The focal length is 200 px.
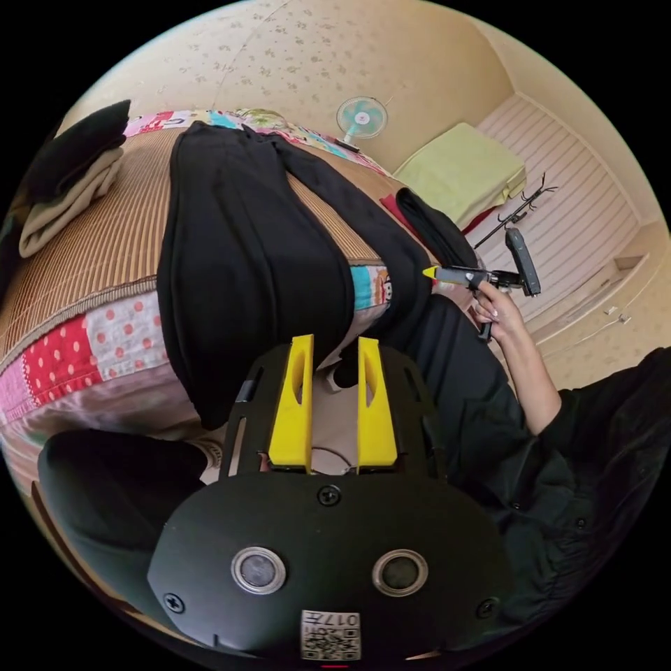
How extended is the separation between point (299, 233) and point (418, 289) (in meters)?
0.31

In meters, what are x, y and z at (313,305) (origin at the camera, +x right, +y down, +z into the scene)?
(-0.034, -0.050, 0.257)

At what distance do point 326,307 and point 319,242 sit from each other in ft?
0.34

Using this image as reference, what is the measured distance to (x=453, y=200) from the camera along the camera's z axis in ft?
5.62

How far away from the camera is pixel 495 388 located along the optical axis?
1.109 feet

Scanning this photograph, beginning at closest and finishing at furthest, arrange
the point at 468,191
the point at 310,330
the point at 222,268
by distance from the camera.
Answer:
the point at 222,268 < the point at 310,330 < the point at 468,191

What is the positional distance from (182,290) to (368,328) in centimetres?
35.5

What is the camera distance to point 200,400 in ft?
0.68

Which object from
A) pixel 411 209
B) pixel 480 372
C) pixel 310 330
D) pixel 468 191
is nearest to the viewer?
pixel 310 330

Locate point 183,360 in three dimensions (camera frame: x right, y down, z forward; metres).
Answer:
(-0.160, 0.018, 0.165)

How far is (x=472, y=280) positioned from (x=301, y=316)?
333 millimetres

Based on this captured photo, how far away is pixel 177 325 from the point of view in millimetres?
151

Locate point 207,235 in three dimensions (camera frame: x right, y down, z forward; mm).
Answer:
(-151, -123, 176)

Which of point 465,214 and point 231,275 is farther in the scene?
point 465,214

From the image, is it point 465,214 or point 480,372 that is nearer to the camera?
point 480,372

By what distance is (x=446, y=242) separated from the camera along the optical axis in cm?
58.0

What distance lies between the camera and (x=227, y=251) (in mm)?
183

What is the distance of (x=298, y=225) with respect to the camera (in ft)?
0.89

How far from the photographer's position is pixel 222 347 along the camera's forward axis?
193 millimetres

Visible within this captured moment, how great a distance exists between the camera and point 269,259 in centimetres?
21.3

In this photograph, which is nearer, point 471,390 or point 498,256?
point 471,390

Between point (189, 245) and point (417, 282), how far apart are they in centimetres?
45.0

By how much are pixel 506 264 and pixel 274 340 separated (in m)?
3.04
